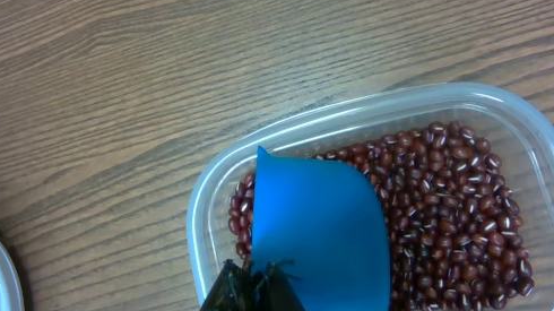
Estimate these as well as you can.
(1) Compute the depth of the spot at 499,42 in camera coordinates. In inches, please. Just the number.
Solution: 8.7
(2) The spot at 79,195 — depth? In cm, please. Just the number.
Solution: 25.2
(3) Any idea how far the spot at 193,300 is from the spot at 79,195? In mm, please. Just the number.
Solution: 109
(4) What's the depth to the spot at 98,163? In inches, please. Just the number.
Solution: 9.9
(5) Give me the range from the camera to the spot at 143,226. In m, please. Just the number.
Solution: 0.243
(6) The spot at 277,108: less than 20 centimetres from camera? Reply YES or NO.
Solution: NO
